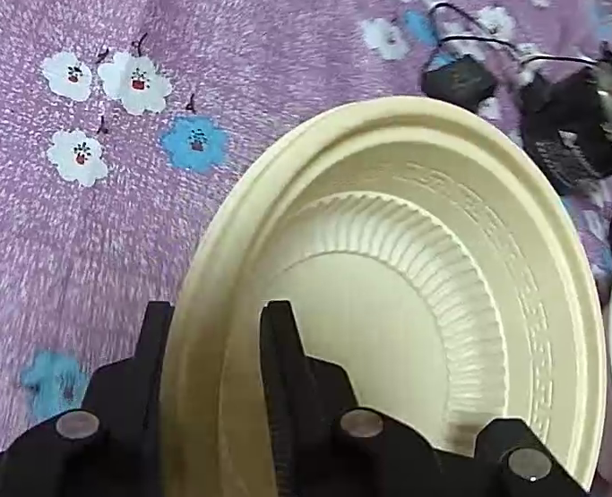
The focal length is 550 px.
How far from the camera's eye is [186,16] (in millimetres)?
190

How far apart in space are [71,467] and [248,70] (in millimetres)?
163

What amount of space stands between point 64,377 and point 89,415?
3.03 inches

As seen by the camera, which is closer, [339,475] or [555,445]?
[339,475]

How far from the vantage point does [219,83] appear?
0.631ft

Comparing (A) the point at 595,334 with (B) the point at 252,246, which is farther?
(A) the point at 595,334

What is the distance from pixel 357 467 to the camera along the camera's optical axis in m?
0.080

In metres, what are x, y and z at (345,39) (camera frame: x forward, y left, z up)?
(0.228, -0.019, 0.090)

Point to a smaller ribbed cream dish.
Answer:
(409, 287)

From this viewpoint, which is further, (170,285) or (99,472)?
(170,285)

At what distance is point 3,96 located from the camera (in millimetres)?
149

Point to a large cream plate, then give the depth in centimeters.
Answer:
(535, 252), 17.3 centimeters

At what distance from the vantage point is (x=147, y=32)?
0.180m

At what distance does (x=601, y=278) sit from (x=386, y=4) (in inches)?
7.72

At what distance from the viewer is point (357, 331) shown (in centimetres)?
16.8

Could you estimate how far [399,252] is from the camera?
0.176 meters

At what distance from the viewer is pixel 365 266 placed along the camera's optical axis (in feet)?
0.561

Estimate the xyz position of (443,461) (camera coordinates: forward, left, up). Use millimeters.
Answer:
(83, -23, -35)

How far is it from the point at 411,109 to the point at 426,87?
4.36 inches
